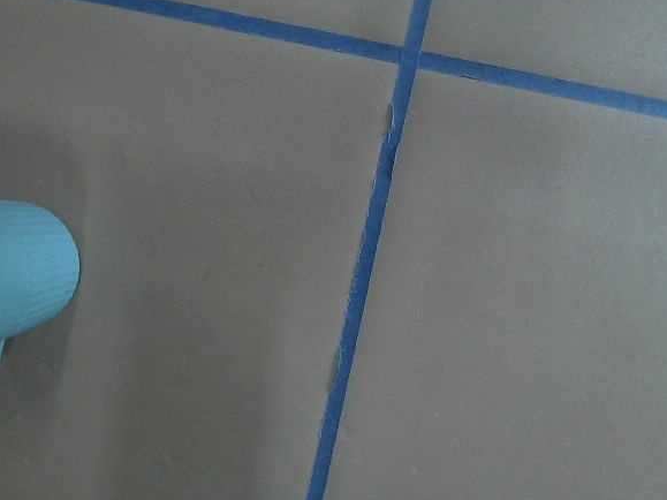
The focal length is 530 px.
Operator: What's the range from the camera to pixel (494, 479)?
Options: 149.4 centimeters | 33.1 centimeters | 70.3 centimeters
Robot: 33.1 centimeters
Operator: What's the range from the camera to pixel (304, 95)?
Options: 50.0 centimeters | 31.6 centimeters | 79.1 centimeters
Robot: 31.6 centimeters
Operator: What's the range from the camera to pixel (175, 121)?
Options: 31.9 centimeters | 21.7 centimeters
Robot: 31.9 centimeters
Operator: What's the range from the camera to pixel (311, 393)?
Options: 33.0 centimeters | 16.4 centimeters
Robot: 33.0 centimeters
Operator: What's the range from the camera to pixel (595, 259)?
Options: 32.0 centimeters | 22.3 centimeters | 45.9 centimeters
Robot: 32.0 centimeters
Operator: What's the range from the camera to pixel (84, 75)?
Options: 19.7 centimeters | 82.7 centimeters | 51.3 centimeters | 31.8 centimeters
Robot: 31.8 centimeters
